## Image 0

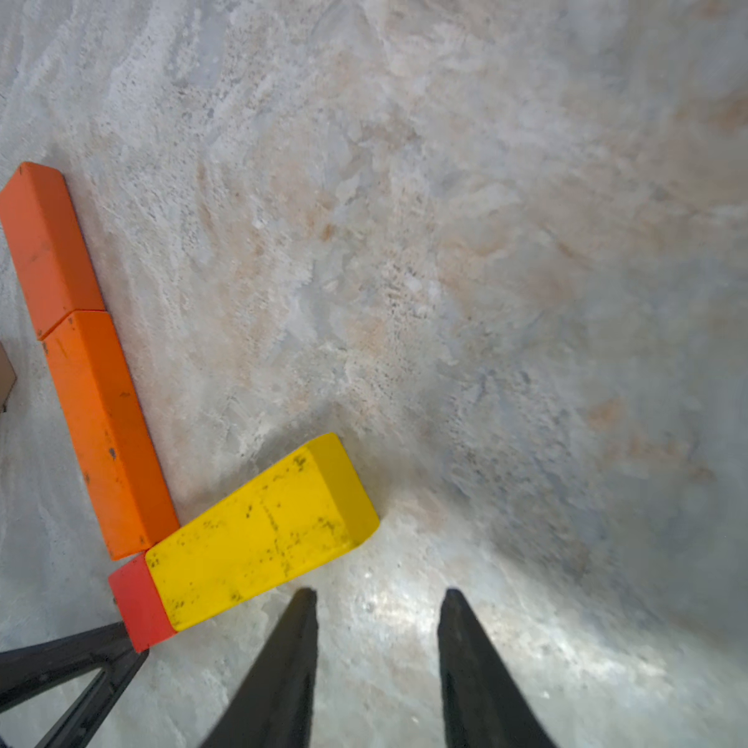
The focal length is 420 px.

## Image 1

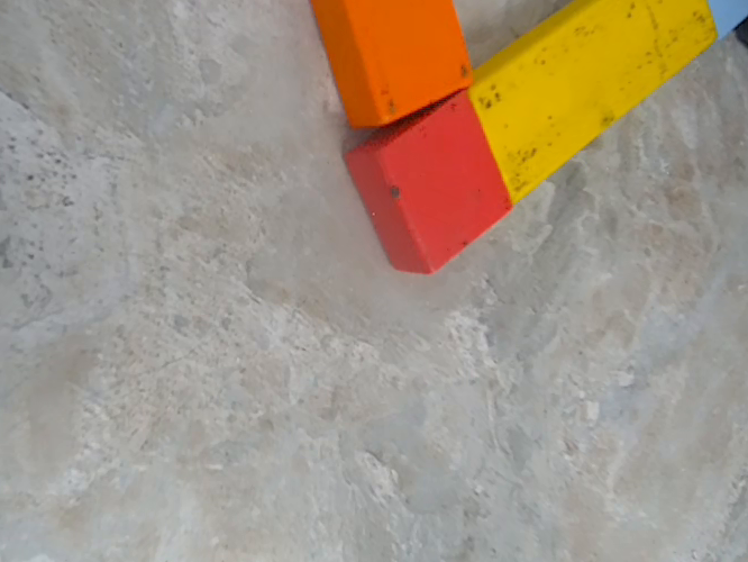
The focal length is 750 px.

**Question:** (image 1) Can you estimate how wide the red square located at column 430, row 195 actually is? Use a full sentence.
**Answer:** The real width of the red square located at column 430, row 195 is roughly 3.3 cm.

